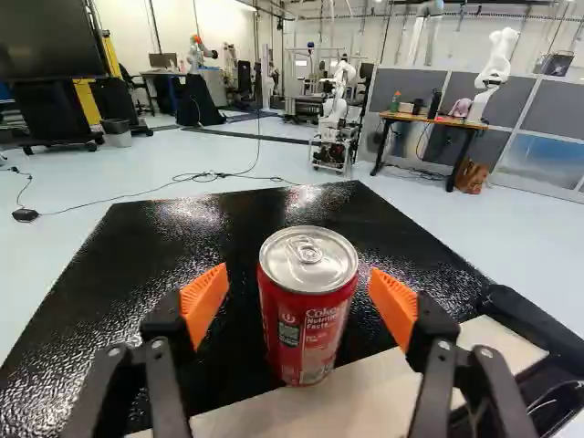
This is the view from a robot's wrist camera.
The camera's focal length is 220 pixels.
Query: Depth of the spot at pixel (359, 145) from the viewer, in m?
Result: About 3.35 m.
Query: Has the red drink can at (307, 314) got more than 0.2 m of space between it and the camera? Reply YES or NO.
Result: NO.
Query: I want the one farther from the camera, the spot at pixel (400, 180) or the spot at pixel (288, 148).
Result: The spot at pixel (288, 148).
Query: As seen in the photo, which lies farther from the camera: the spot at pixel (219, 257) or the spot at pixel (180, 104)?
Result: The spot at pixel (180, 104).
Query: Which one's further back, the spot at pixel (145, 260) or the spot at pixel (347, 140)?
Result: The spot at pixel (347, 140).
